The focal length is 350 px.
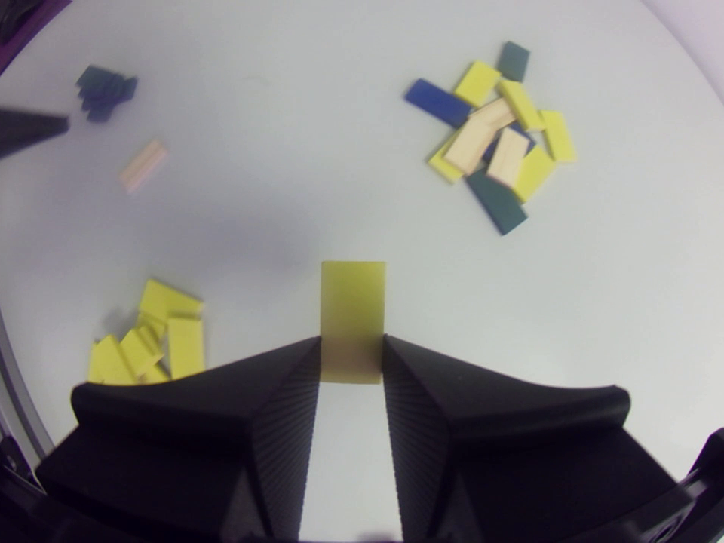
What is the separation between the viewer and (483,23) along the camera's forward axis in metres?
0.22

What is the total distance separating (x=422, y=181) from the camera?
0.20 metres

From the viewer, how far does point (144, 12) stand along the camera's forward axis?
22.1 centimetres

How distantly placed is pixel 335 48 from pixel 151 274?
203mm

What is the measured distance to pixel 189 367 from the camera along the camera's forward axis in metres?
0.18

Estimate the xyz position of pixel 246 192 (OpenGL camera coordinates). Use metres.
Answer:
(-0.070, 0.048, -0.199)

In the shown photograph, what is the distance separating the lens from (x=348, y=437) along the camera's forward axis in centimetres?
18.3

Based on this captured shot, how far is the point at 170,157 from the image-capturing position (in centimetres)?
20.1

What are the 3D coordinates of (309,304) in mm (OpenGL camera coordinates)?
(-29, -18, -192)

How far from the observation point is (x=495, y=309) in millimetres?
195

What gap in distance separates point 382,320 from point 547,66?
25.4cm

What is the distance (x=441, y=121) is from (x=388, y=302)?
123mm

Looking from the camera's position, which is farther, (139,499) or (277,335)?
(277,335)

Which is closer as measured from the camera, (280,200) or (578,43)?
(280,200)

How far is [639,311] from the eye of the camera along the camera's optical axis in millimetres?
197

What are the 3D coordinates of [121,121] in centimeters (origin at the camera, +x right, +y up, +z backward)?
(-19.0, 11.6, -20.4)

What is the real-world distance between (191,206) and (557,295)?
9.44 inches

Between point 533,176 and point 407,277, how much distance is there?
4.23 inches

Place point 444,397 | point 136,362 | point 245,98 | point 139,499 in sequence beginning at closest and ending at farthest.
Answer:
point 139,499, point 444,397, point 136,362, point 245,98

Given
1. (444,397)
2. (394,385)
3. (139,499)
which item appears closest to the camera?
(139,499)

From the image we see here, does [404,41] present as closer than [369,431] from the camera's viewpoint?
No

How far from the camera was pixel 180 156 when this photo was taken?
201 millimetres

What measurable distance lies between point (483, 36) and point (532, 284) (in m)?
0.20
